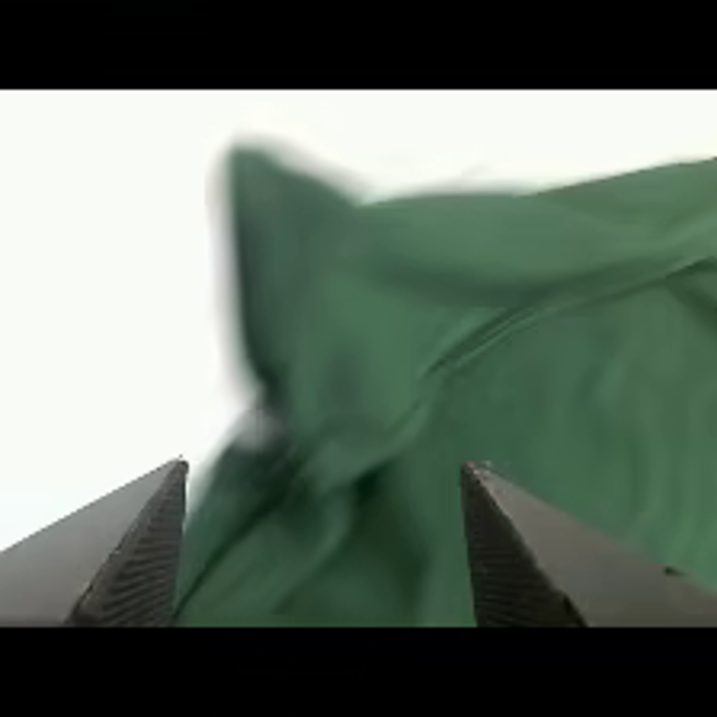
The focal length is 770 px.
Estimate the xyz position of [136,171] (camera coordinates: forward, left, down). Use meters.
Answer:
(0.313, 0.080, -0.081)

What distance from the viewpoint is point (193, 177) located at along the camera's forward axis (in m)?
0.327

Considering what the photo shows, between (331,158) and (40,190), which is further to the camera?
(331,158)

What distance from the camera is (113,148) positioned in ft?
1.008

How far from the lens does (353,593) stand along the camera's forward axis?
379 mm

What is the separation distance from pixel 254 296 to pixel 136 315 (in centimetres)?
5.5

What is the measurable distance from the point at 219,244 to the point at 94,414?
9.0cm

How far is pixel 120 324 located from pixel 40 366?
3.6cm

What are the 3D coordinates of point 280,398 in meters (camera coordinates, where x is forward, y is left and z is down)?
(0.362, 0.025, 0.013)

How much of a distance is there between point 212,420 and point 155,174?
4.29 inches

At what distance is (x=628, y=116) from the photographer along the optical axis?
0.477 m

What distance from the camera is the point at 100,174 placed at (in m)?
0.305

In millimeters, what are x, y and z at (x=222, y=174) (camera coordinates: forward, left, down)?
(334, 48, -85)

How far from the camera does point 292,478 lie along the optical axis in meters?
0.365

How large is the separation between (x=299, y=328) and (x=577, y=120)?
0.225 metres

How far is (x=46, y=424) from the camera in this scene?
30.6 centimetres

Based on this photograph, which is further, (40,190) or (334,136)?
(334,136)

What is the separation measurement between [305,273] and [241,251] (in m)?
0.033

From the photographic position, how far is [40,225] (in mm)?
295

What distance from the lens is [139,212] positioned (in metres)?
0.316
